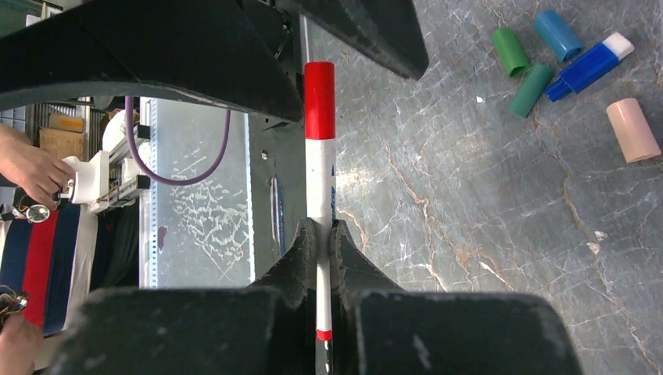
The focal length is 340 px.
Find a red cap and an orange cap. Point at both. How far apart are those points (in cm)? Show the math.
Red cap: pixel (318, 69), depth ≈ 13.1 cm
Orange cap: pixel (636, 140), depth ≈ 16.2 cm
Difference in the image plane ≈ 15.5 cm
Depth difference = 16.2 - 13.1 = 3.1 cm
Total distance = √(difference in the image plane² + depth difference²) = √(15.5² + 3.1²) = 15.8 cm
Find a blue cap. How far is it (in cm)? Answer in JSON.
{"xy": [553, 30], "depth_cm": 18.8}
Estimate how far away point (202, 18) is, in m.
0.130
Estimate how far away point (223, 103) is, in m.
0.134
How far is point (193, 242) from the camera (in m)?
0.534
